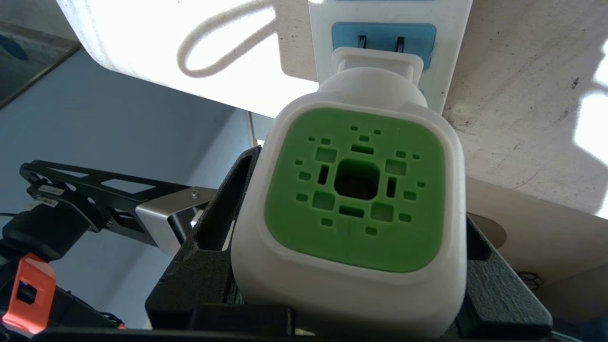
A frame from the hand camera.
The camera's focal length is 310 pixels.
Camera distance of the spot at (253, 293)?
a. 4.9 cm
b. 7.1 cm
b

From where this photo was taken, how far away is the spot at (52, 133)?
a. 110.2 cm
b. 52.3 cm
a

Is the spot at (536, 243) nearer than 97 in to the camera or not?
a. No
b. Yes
b

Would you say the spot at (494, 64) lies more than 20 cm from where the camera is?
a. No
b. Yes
a

